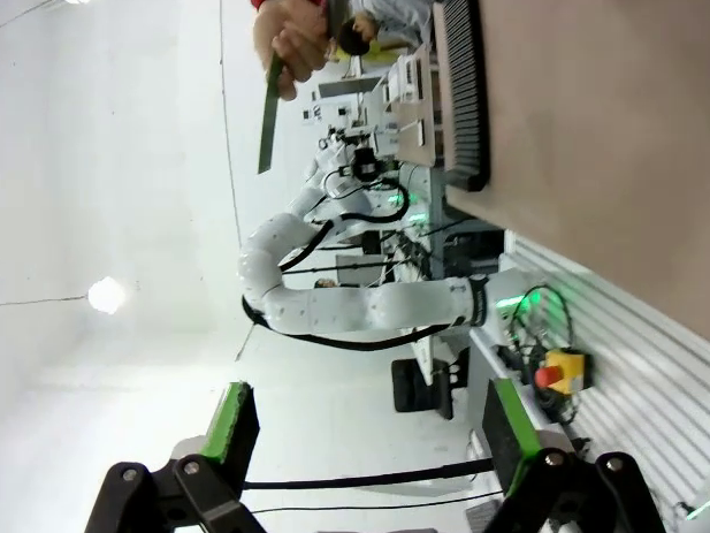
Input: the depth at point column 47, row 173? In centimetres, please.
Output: Point column 47, row 173 sits about 463.9 centimetres away.
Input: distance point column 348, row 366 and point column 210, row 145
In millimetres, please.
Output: Just about 3304 millimetres.
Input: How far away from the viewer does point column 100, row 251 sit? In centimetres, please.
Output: The depth is 517.9 centimetres.
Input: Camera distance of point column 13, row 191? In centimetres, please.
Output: It's roughly 412.3 centimetres from the lens.
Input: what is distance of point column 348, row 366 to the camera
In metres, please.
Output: Maybe 4.773 metres.
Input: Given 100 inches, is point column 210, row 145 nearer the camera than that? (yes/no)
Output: No.
